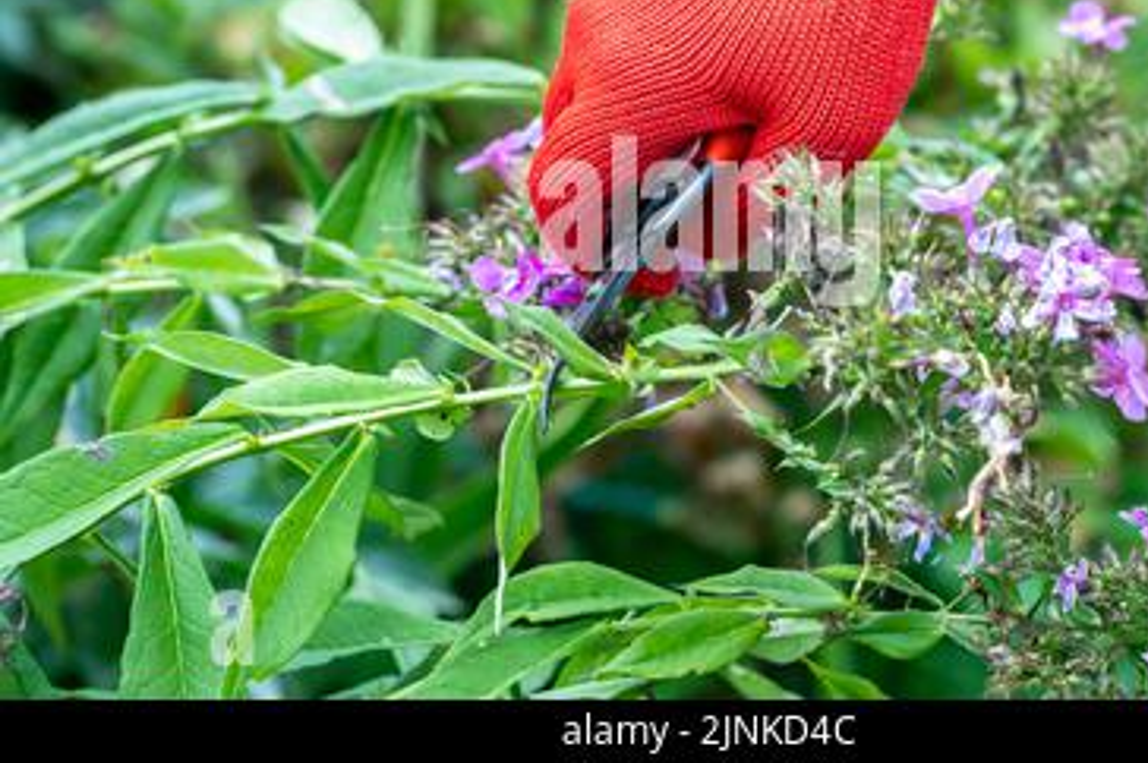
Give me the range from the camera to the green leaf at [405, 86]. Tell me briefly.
It's roughly 111.8 cm from the lens.

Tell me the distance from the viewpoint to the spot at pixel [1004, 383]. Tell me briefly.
The depth is 88.2 cm.

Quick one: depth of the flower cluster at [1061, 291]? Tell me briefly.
It's roughly 89.5 cm from the lens.

